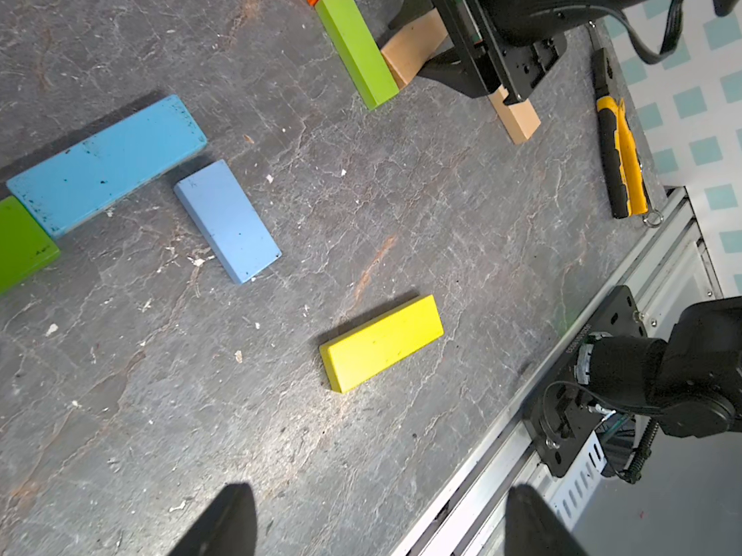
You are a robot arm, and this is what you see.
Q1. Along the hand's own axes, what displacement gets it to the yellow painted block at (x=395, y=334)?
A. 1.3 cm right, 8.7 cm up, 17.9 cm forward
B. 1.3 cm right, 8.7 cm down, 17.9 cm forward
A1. B. 1.3 cm right, 8.7 cm down, 17.9 cm forward

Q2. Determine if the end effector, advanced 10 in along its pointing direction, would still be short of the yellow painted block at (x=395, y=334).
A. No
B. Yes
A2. A. No

